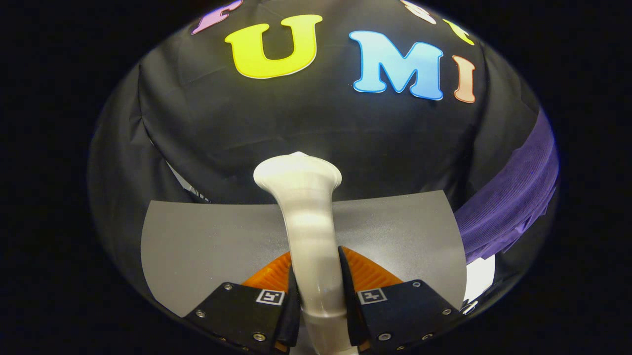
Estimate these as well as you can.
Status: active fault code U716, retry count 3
If I'm looking through this camera, how far away is the point located at (207,236), in m? Reply in plain English. The point located at (207,236) lies at roughly 0.160 metres from the camera.
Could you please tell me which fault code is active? U716
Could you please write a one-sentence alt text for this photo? A fisheye view of a gripper holding a pale, curved object in front of dark fabric decorated with colourful shapes.
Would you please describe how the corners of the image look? Very dark, almost black
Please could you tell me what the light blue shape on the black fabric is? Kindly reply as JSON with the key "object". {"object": "letter M"}
